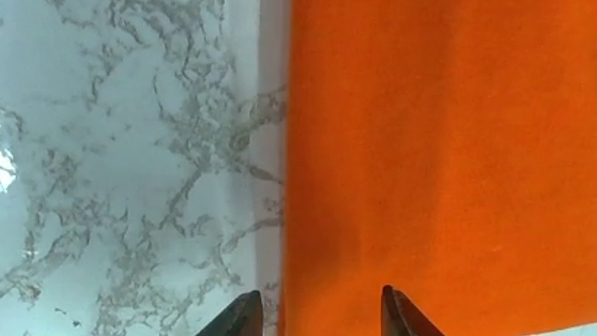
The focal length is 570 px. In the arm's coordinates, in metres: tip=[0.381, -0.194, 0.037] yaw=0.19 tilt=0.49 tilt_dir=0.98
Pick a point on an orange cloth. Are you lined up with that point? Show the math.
Orange cloth: at (536, 111)
Where the gripper would land: (293, 259)
Offset right in the picture ~ 0.075 m
Offset up in the picture ~ 0.036 m
Picture right, in the arm's axes = (cos(yaw), sin(yaw)) = (cos(0.19), sin(0.19)) = (0.982, 0.189)
Picture up, in the arm's axes = (-sin(yaw), cos(yaw)) = (-0.189, 0.982)
Move = offset right * picture right + offset up * picture up = 0.075 * (0.982, 0.189) + 0.036 * (-0.189, 0.982) = (0.067, 0.050) m
Goal = tip + move = (0.381, -0.194) + (0.067, 0.050) = (0.448, -0.144) m
Length of the move = sqrt(0.067**2 + 0.050**2) = 0.084 m
Lined up (within 0.02 m)? 0.084 >= 0.02, so no
